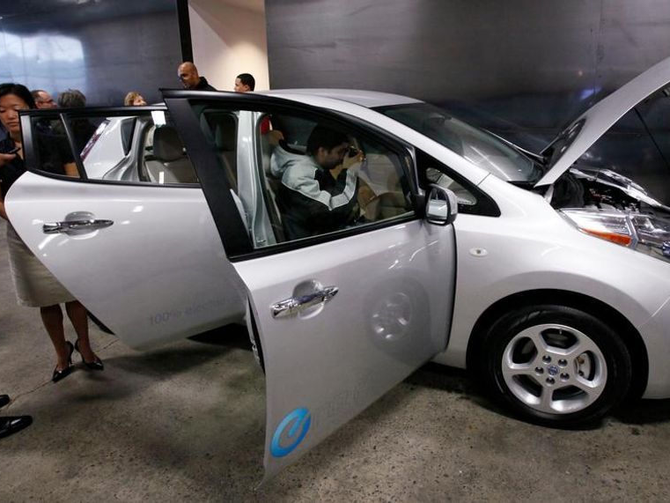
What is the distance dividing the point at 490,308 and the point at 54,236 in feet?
6.33

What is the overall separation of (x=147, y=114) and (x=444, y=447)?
205cm

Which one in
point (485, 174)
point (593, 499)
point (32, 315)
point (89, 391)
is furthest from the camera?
point (32, 315)

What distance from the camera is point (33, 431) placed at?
2391mm

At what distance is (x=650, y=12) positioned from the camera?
3.62m

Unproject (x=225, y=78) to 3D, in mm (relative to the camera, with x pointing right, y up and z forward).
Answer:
(-1653, 2644, 7727)

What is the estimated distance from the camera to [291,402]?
5.14 ft

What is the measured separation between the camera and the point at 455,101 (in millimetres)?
4582

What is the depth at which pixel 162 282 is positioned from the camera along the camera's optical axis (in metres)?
2.35

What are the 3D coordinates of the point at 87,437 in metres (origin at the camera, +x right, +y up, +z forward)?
(-1.10, -0.83, 2.31)

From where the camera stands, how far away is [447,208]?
1811 millimetres

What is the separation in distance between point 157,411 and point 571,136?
7.79 feet

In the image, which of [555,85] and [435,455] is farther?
[555,85]

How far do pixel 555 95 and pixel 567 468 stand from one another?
130 inches

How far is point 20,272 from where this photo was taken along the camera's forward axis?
2.59m

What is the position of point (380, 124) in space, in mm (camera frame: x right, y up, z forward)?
(209, 570, 2207)

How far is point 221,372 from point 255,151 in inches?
52.6

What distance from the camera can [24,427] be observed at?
2413 millimetres

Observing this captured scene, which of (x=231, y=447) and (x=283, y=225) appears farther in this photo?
(x=231, y=447)

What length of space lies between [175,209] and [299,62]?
3616 millimetres

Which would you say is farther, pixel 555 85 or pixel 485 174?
pixel 555 85

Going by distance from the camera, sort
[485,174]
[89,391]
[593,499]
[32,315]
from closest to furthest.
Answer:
[593,499]
[485,174]
[89,391]
[32,315]

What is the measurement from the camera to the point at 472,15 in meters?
4.35
